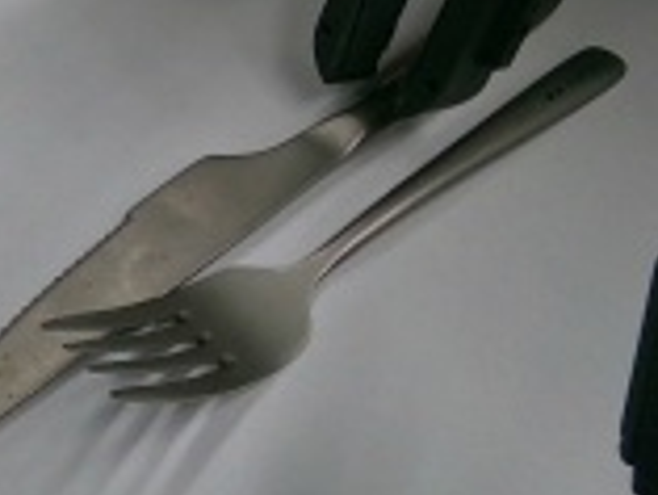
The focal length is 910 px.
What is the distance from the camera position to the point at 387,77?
0.791 feet

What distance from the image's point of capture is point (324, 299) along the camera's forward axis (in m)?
0.187

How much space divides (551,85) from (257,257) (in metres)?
0.102

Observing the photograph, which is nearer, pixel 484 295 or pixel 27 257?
pixel 27 257

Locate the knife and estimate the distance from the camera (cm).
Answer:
(148, 245), 18.0 cm

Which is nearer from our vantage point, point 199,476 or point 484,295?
point 199,476

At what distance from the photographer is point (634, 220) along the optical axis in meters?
0.231

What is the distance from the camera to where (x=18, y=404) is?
0.495 ft

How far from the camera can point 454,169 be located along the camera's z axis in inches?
8.71

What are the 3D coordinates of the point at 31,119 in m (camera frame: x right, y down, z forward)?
(-0.066, -0.029, 0.196)

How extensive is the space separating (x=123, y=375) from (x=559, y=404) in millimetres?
84

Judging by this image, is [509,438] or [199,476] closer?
[199,476]

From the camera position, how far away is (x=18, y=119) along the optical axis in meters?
0.195

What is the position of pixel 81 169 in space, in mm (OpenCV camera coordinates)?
(-53, -17, 191)

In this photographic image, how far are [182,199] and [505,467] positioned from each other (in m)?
0.080

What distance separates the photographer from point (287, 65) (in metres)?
0.234

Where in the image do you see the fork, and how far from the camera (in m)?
(228, 325), 0.173 m

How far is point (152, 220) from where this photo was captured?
0.185 metres

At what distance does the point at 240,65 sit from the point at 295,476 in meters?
0.111
